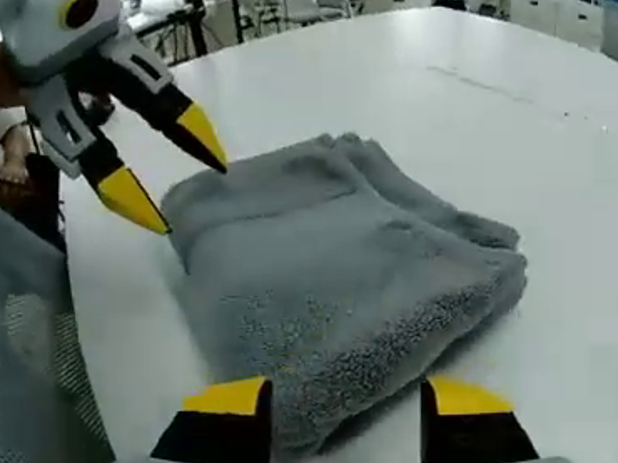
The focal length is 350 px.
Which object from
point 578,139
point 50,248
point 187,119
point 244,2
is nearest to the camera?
point 187,119

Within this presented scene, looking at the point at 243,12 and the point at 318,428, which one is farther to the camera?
the point at 243,12

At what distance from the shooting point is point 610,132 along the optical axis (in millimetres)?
335

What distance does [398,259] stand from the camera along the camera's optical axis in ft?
0.61

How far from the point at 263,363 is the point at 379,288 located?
0.07 meters

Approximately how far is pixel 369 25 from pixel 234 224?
0.79 m

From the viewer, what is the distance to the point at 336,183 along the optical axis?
0.25 meters

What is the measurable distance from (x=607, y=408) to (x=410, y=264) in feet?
0.52

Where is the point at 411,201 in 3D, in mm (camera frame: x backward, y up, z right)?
(-228, 20, 68)

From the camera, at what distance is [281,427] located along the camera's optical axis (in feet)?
0.43

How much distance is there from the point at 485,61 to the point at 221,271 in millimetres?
608

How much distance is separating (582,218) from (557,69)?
0.48 metres

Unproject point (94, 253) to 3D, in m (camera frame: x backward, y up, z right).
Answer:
(-0.283, -0.021, -0.199)

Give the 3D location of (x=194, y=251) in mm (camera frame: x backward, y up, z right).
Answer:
(-204, -12, -69)

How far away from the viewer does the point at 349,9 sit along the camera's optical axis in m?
2.86

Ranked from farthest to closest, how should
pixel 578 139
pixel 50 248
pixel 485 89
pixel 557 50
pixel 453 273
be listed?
pixel 557 50 > pixel 485 89 > pixel 578 139 > pixel 50 248 > pixel 453 273

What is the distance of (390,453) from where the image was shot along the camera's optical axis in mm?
149

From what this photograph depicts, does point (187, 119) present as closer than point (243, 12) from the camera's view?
Yes

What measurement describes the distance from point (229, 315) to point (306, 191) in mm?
109

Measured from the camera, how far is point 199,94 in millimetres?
525

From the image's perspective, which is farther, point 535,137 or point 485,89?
point 485,89

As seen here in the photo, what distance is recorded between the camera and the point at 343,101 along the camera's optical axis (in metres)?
0.43

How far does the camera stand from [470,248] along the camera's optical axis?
0.18 metres
